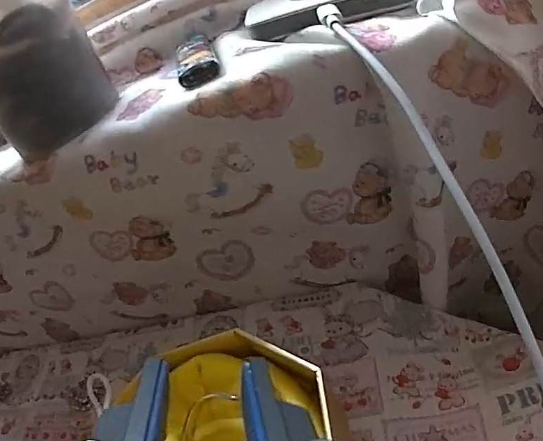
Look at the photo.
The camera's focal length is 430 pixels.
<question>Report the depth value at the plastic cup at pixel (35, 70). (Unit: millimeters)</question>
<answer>198 millimeters</answer>
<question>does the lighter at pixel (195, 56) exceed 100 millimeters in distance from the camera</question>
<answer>yes</answer>
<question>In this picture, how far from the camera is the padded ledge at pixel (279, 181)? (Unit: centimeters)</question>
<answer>21.6 centimeters</answer>
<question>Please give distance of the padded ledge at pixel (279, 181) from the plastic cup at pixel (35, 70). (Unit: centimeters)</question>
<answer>14.6 centimeters</answer>
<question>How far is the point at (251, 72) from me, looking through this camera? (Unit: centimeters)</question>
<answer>19.2 centimeters</answer>
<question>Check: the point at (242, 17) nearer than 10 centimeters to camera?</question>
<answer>no</answer>
